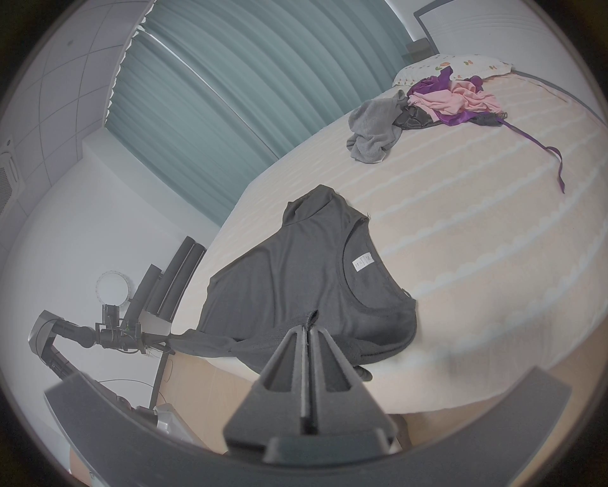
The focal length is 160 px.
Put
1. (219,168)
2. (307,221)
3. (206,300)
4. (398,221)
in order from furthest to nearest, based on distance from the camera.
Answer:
(219,168)
(206,300)
(307,221)
(398,221)

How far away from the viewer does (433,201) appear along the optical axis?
0.721 feet

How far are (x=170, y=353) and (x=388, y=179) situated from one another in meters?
2.621

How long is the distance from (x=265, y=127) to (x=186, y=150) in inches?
42.77

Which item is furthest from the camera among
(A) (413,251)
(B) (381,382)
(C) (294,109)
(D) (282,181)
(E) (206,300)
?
(C) (294,109)

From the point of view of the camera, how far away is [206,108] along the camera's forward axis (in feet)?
4.049

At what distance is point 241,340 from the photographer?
0.301 meters

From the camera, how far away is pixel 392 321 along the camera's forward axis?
16.6cm

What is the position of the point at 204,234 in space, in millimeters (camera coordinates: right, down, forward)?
(-1580, -145, 2360)

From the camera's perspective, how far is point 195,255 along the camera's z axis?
2102 mm

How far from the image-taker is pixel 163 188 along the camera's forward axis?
1.912 m

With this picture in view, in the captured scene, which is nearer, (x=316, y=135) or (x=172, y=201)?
(x=316, y=135)

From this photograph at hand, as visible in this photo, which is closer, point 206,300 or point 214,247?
point 206,300

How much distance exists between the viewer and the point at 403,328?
0.505 ft

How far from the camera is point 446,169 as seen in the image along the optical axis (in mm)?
231

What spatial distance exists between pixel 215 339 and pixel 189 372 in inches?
59.15

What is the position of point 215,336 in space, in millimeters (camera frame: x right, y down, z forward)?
(-228, 240, 359)

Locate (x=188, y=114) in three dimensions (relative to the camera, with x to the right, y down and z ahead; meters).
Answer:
(-1.254, -1.391, 1.257)

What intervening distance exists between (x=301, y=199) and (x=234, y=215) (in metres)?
0.755

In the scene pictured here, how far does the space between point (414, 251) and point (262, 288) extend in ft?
1.026

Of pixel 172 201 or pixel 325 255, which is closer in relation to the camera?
pixel 325 255

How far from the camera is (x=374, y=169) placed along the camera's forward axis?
36.8 cm

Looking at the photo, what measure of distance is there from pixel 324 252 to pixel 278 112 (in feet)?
5.232
